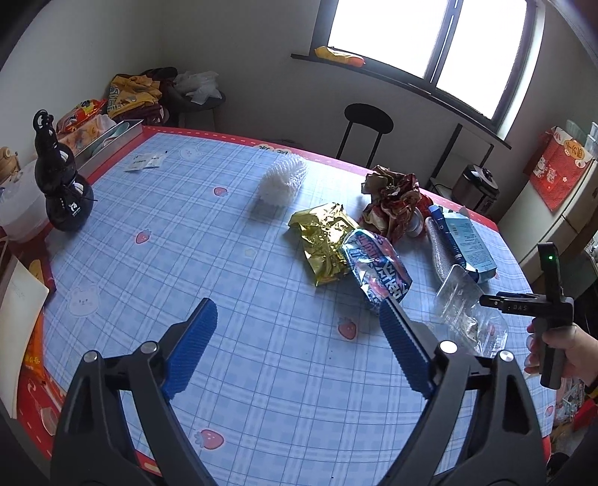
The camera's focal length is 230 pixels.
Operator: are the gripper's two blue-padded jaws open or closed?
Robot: open
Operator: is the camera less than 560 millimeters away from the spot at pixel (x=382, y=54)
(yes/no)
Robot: No.
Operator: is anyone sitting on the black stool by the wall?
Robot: no, it's empty
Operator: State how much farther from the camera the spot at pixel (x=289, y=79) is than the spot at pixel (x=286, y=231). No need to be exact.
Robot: 612 millimeters.
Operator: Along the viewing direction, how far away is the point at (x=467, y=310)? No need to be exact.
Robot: 297 millimeters.
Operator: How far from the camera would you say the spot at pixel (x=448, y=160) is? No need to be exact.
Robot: 1210 millimeters.
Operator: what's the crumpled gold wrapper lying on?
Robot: a table with a blue checked cover
